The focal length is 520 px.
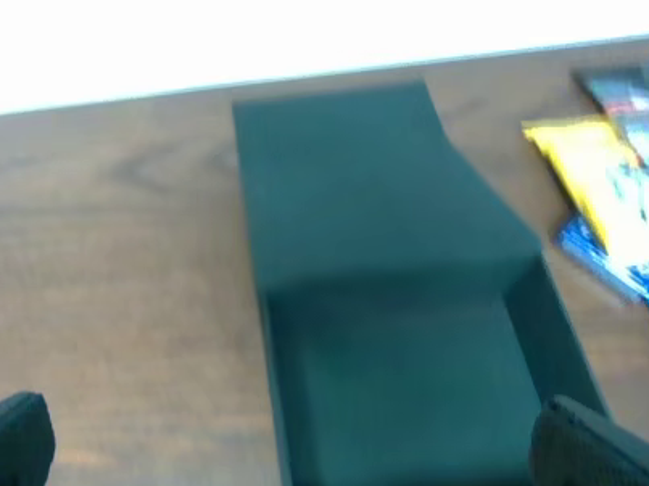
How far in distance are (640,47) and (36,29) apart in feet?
2.069

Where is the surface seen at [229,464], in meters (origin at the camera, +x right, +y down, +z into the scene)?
(-0.067, 0.156, 0.365)

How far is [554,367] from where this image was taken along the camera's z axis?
37.5 cm

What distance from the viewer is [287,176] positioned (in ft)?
1.547

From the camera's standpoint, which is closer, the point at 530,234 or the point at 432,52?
the point at 530,234

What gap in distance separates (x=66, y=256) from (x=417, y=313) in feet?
0.977

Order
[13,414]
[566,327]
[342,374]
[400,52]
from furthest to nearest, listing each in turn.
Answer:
[400,52] → [342,374] → [566,327] → [13,414]

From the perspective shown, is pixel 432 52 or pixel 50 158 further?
pixel 432 52

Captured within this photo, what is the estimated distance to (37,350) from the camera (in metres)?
0.394

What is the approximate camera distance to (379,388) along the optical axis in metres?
0.396

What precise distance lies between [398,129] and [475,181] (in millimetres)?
107

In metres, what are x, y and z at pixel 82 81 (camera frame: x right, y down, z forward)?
(-0.247, -0.166, 0.515)

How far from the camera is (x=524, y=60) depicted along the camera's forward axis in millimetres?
576

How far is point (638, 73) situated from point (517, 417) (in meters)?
0.405

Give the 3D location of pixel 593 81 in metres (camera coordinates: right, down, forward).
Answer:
(0.278, -0.168, 0.558)

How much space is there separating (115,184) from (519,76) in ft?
1.401

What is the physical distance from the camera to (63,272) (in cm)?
42.7

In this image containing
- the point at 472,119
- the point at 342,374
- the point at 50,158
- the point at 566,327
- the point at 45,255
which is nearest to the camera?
the point at 566,327

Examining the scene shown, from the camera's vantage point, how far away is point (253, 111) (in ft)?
1.709

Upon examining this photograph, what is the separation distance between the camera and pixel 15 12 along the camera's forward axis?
0.449 metres

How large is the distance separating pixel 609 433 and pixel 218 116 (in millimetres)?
487

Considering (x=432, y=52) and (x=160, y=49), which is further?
(x=432, y=52)

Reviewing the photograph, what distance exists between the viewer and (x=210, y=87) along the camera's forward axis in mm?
536
